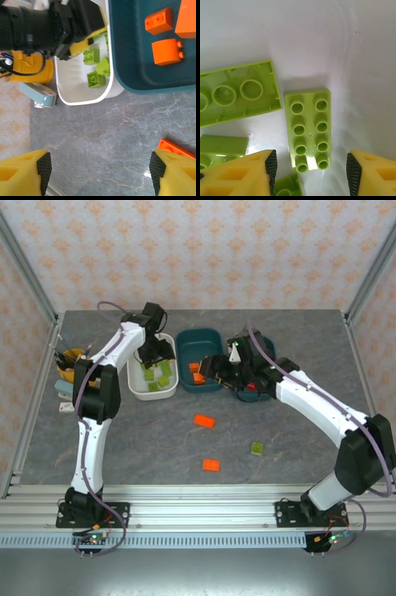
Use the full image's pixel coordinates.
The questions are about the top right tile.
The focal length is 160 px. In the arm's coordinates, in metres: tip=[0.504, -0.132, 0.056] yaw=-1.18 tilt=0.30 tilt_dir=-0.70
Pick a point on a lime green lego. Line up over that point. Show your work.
Lime green lego: pixel (308, 128)
Where the gripper would land: (302, 135)
Offset right in the image ≈ 0.004 m
Offset up in the image ≈ 0.004 m
Image right, in the arm's axes = (cos(yaw), sin(yaw)) = (cos(-1.18), sin(-1.18)) = (0.381, -0.925)
Image up, in the arm's axes = (-sin(yaw), cos(yaw)) = (0.925, 0.381)
Move = offset right × image right + offset up × image up = 0.004 × (0.381, -0.925) + 0.004 × (0.925, 0.381) = (0.005, -0.002) m
Target = tip + move = (0.504, -0.132) + (0.005, -0.002) = (0.509, -0.134) m
Length of the move = √(0.005² + (-0.002)²) = 0.005 m
Lined up to begin with (within 0.02 m)? 0.005 < 0.02, so yes
